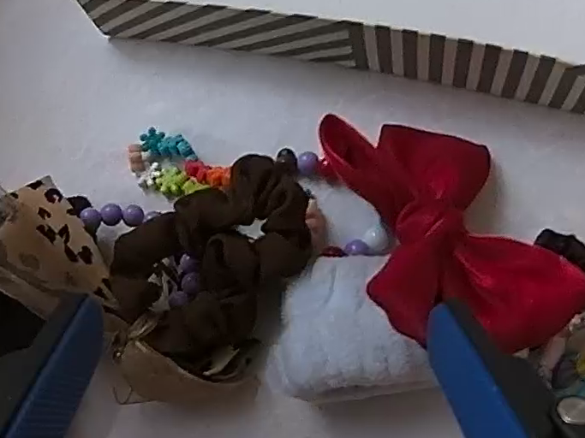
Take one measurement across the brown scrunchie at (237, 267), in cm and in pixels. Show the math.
Real size ≈ 5.2 cm
Edges: (178, 199), (255, 317)
Apparent size = √((255 - 178)² + (317 - 199)²) = 141 px
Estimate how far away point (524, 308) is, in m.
0.126
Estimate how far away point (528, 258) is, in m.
0.133
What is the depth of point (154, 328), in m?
0.177
